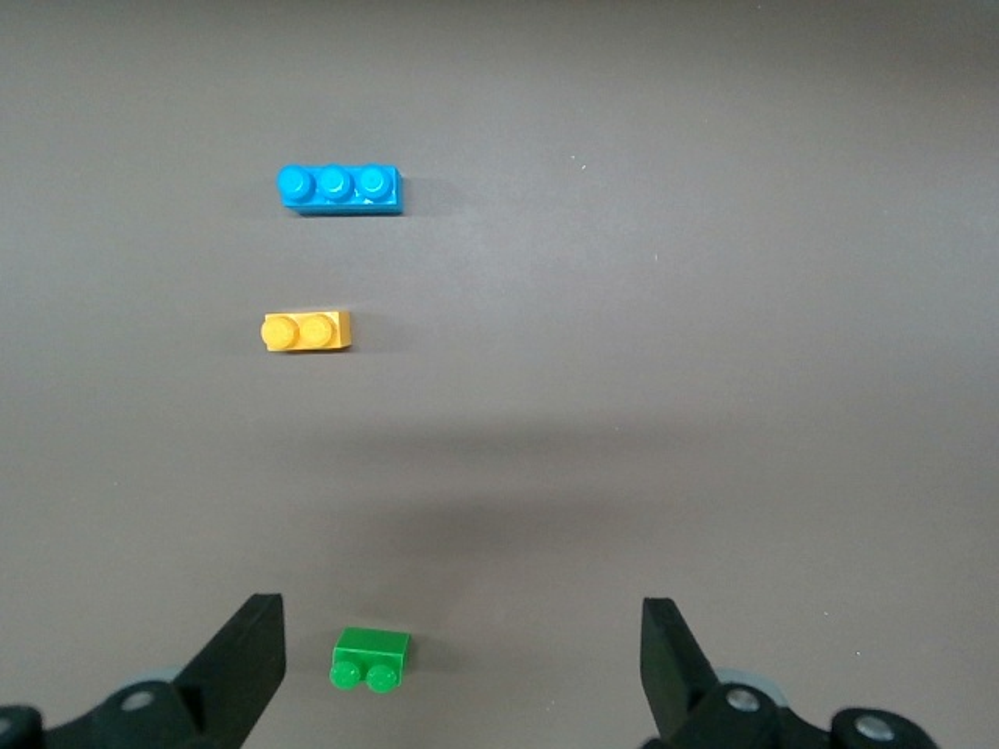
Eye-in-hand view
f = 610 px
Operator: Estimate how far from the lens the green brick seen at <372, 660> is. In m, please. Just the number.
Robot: 0.534
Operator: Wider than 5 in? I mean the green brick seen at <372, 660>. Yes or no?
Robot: no
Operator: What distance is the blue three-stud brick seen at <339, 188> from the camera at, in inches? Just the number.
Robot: 19.0
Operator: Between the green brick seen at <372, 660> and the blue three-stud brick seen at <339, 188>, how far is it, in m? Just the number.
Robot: 0.406
